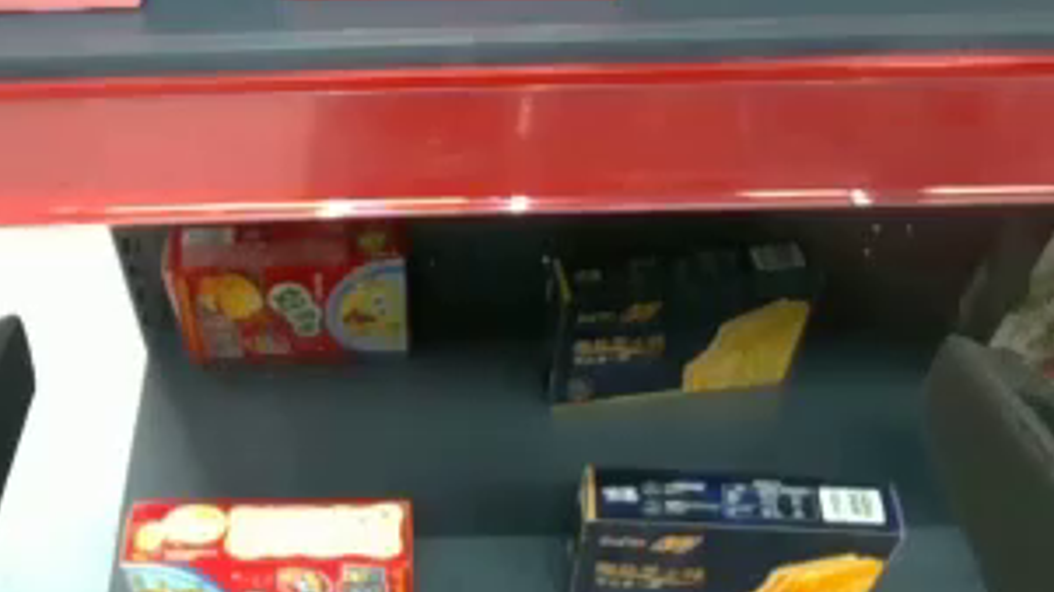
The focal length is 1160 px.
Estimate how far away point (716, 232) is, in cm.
66.4
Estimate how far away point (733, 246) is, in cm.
65.9
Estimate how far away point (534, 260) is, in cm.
69.6
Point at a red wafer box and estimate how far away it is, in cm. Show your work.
Pixel: (257, 576)
Edges: (124, 574), (411, 574)
Size in the image = 411 - 124 = 287 px
True size ≈ 14.2 cm
Depth = focal length × true size / size in the image = 1160 × 14.2 / 287 = 57.4 cm
